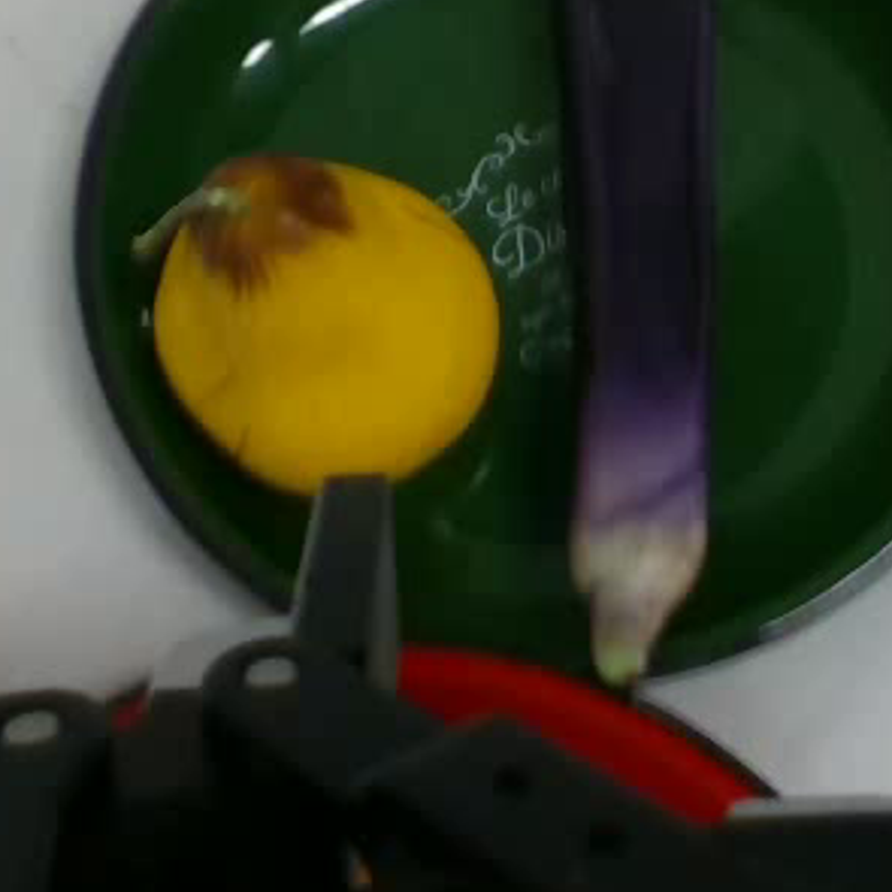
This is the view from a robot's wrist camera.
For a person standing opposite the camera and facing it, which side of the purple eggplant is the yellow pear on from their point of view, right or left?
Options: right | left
right

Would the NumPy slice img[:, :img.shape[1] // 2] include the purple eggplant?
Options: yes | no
no

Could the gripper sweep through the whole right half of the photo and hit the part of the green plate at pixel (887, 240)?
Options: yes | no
yes

